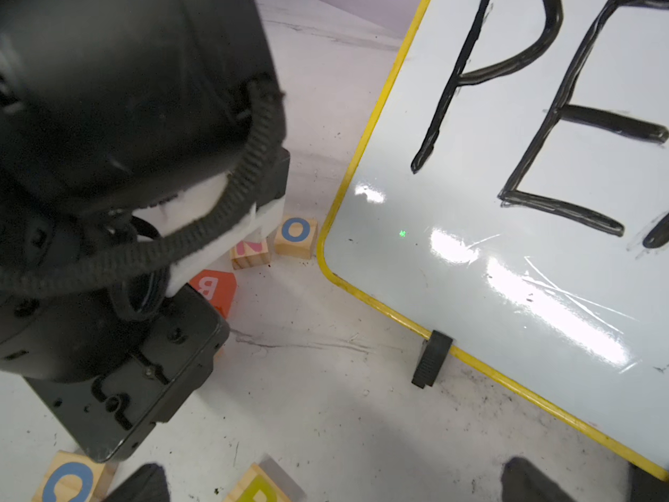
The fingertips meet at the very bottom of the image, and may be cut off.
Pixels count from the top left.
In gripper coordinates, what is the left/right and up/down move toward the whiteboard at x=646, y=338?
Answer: right: 172 mm, down: 28 mm
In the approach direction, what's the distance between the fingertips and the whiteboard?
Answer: 100 mm
